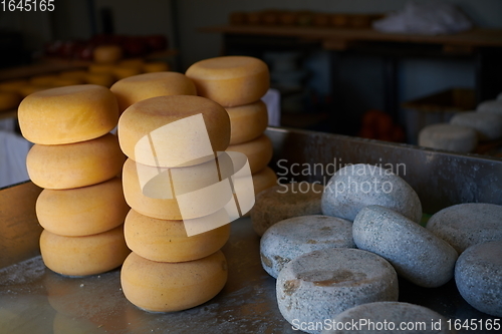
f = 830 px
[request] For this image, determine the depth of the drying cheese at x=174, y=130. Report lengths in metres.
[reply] It's about 1.588 m away.
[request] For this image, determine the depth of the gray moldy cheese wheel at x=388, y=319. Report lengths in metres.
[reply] It's about 1.448 m away.
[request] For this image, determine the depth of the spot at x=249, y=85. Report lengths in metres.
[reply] It's about 2.095 m away.
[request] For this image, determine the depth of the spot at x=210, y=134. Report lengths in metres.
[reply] It's about 1.622 m away.
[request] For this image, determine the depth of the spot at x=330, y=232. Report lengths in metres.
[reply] It's about 1.817 m away.
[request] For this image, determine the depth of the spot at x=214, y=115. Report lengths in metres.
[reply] It's about 1.652 m away.
